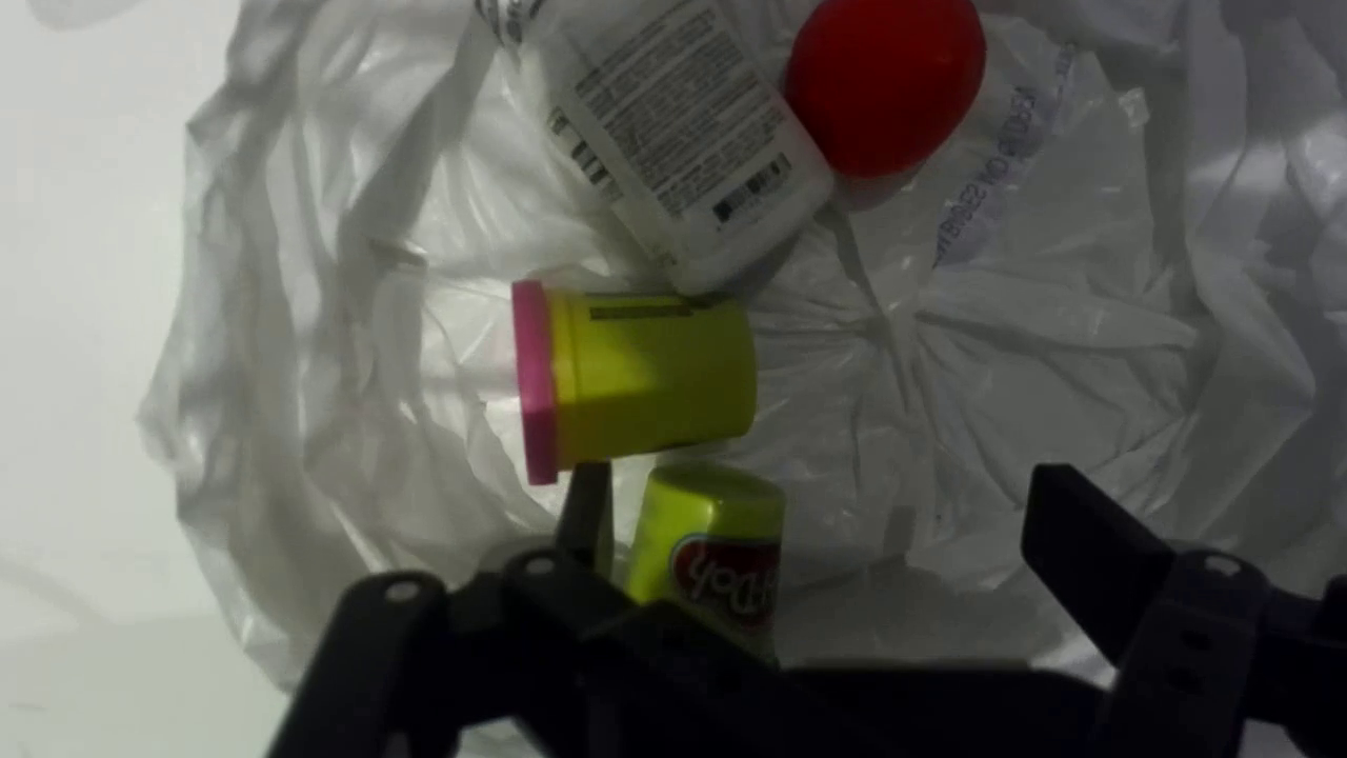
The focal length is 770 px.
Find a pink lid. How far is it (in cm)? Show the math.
Location: (526, 293)
Endpoints: (528, 280), (543, 485)
Apparent size = sqrt((543 - 528)^2 + (485 - 280)^2) = 206 px
True size: about 4.7 cm
Distance from the camera = focal length * true size / apparent size = 770 * 4.7 / 206 = 17.6 cm
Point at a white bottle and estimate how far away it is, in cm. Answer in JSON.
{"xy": [680, 133], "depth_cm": 15.0}
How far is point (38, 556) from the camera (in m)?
0.223
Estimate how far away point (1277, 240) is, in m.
0.196
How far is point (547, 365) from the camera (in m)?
0.166
